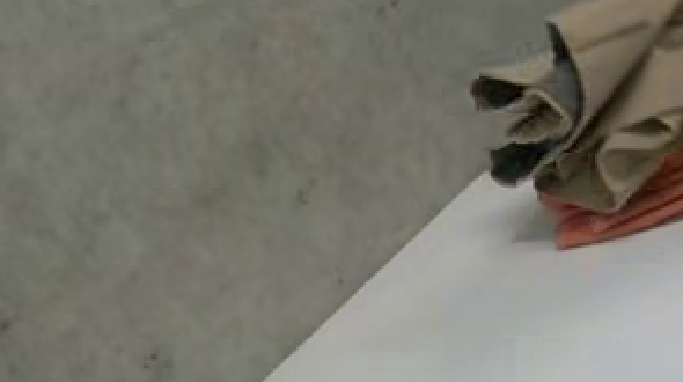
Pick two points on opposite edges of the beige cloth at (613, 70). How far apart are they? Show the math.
True span ≈ 11.2 cm
Opposite edges: (567, 10), (672, 145)
Apparent span = sqrt((672 - 567)^2 + (145 - 10)^2) = 171 px
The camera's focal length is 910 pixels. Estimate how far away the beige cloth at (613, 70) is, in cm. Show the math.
Depth = focal length * true span / apparent span = 910 * 11.2 / 171 = 59.6 cm
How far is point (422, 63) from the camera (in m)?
0.989
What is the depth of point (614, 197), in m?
0.634
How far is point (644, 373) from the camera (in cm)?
48.0
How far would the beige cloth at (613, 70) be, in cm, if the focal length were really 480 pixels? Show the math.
Depth = focal length * true span / apparent span = 480 * 11.2 / 171 = 31.4 cm
